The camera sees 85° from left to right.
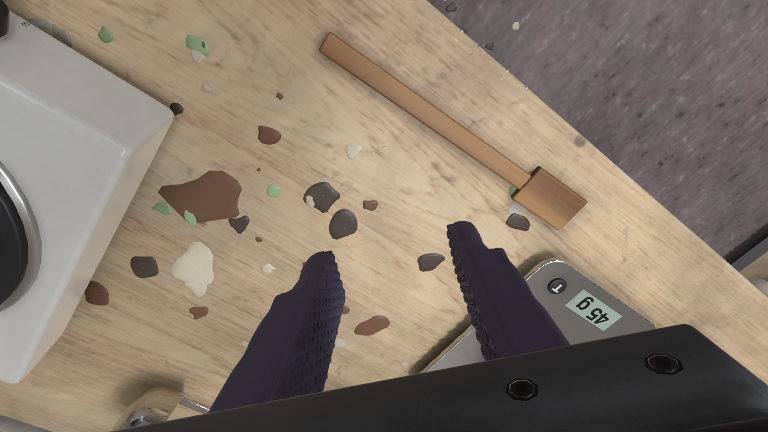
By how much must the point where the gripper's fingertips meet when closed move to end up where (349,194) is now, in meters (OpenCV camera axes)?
(-0.035, -0.039, 0.178)

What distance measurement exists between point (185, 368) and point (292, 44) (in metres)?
0.36

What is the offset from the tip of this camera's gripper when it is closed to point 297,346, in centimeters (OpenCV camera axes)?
(-2.9, 1.6, -6.8)

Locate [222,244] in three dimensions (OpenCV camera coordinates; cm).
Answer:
(-14.7, 2.6, 38.2)

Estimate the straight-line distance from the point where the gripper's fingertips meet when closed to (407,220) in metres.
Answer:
0.20

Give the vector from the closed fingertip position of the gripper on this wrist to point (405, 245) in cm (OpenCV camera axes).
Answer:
(1.5, 0.7, 20.6)

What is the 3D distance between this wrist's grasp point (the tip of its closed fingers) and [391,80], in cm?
17.5

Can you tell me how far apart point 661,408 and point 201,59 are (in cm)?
33.2

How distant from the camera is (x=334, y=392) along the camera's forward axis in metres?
0.07

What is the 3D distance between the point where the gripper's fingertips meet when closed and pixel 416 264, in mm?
221

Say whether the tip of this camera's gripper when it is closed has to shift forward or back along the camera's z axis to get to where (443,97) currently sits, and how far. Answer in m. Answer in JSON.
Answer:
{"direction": "forward", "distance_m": 0.142}

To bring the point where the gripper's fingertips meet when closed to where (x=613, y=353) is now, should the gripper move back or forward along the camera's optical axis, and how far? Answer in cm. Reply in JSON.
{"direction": "back", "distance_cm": 11.8}

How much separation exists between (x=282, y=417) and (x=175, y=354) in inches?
17.39

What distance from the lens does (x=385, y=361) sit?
1.521ft

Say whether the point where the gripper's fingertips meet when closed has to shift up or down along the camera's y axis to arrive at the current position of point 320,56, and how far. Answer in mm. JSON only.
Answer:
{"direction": "up", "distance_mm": 137}

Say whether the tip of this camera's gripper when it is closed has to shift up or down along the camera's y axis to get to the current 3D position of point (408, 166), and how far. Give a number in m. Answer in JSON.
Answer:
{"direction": "up", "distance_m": 0.062}

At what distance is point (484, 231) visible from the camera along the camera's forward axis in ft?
1.27

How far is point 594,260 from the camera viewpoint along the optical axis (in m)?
0.41

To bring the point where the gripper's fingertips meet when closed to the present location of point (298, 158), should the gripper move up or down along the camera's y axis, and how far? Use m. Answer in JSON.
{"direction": "up", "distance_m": 0.068}

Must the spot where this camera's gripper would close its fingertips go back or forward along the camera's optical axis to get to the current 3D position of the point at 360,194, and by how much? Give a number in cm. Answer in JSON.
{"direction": "forward", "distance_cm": 17.9}
